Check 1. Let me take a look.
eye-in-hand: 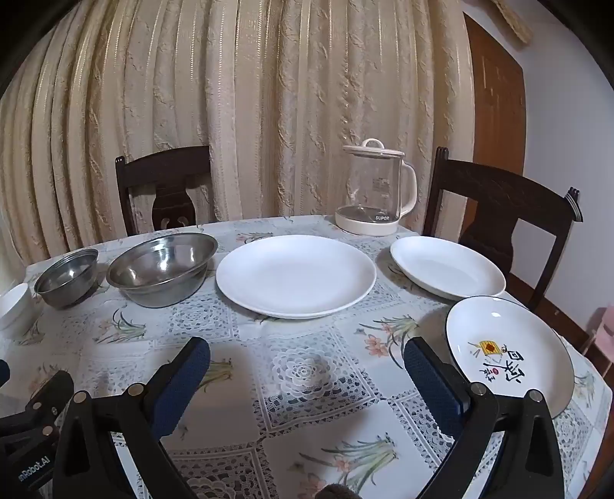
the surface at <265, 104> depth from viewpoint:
57.4 centimetres.
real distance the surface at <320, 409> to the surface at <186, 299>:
21.2 centimetres.
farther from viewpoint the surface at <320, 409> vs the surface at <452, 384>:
The surface at <320, 409>.
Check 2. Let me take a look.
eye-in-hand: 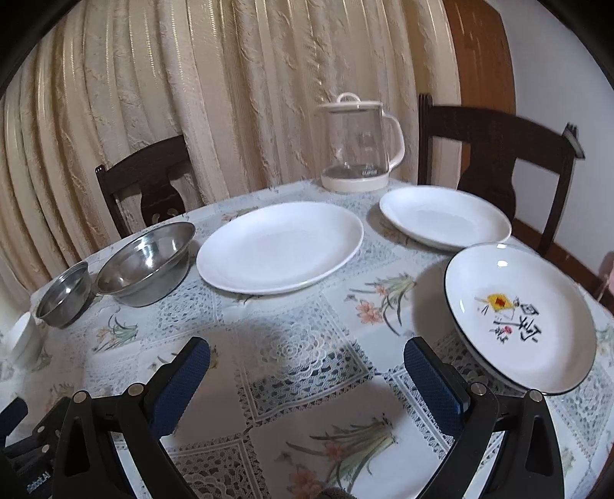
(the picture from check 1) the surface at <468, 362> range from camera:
18.4 centimetres.
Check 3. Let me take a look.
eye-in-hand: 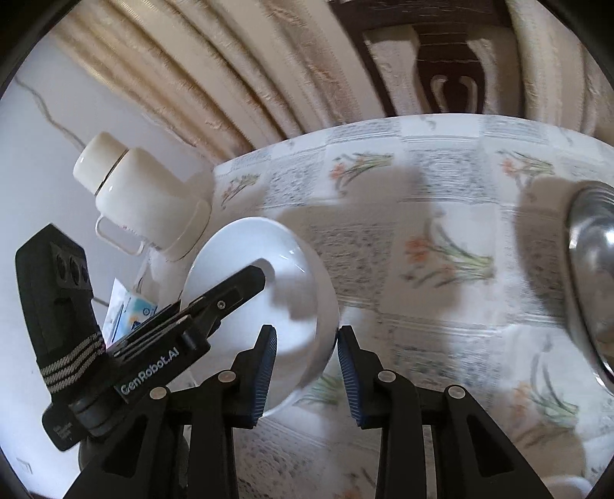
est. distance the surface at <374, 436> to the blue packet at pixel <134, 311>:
37.2 centimetres.
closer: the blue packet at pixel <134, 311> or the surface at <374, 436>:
The surface at <374, 436>.
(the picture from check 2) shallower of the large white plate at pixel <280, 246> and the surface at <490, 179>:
The large white plate at pixel <280, 246>.
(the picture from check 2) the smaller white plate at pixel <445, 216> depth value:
32.5 centimetres.
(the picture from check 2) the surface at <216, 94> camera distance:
45.9 centimetres.
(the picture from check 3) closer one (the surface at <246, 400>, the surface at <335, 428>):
The surface at <246, 400>.
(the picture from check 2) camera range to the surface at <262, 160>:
66.6 centimetres.
